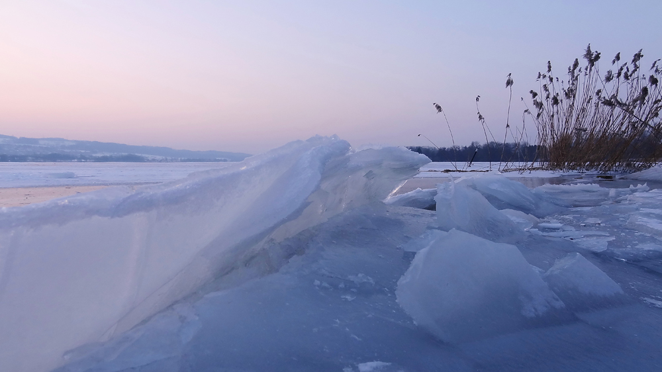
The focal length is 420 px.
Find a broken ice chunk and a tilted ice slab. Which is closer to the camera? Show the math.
Broken ice chunk: pixel (472, 214), depth ≈ 173.1 cm
Tilted ice slab: pixel (474, 289), depth ≈ 105.5 cm
Compare the depths: 105.5 < 173.1
Closer: tilted ice slab
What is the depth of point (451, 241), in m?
1.127
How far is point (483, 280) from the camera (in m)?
1.077
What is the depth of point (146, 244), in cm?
102.0
